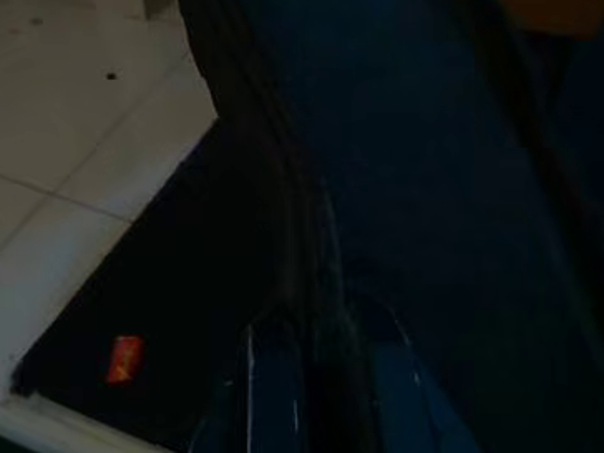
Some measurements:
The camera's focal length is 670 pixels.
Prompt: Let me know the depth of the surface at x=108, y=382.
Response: 897 mm

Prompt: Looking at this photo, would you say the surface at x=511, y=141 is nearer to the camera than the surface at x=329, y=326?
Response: No

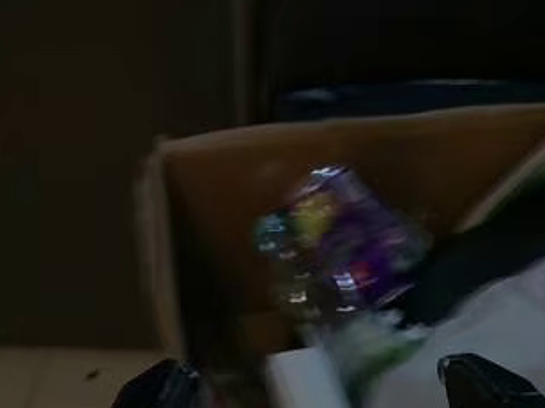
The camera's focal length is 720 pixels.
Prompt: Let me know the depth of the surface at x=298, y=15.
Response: 565 mm

